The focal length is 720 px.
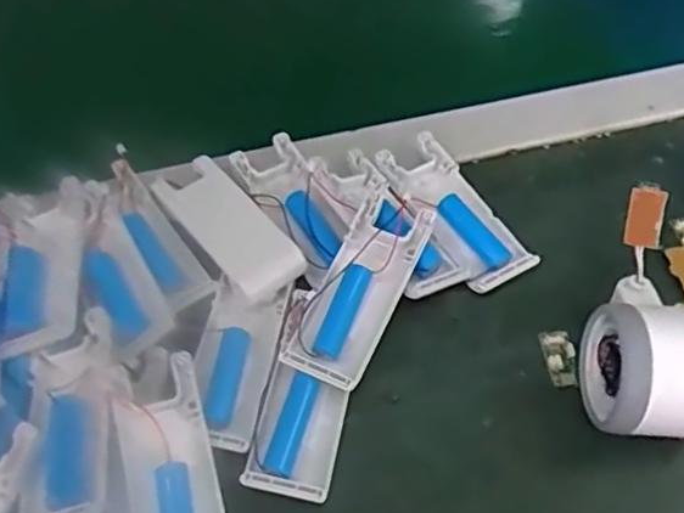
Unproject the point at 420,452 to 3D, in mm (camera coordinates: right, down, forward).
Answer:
(37, 92, 335)

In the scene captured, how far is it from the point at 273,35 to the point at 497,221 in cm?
36.5

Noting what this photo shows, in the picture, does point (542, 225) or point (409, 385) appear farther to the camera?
point (542, 225)

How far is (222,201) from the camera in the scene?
0.388 meters

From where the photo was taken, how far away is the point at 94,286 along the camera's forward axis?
356 millimetres

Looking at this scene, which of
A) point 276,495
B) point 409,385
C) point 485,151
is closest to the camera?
point 276,495

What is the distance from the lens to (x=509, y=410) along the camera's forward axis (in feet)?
1.148

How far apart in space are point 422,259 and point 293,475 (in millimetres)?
130

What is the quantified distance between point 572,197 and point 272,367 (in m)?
0.207

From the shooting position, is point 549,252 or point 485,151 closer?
point 549,252

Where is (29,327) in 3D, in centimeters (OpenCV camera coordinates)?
(-15.0, 3.4, 33.8)

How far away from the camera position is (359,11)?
0.796 meters

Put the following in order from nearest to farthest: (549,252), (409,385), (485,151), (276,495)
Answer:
(276,495), (409,385), (549,252), (485,151)

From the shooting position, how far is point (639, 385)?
31.0 centimetres

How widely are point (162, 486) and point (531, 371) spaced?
0.611ft

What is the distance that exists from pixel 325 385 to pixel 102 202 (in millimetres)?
151

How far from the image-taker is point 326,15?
75.3 centimetres

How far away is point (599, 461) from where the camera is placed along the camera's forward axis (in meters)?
0.337

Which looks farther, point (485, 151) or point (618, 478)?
point (485, 151)

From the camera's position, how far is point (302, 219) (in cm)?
39.5

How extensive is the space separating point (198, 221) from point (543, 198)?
0.655 ft

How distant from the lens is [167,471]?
1.005 ft

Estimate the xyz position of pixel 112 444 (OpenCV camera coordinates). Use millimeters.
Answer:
(-100, 82, 307)
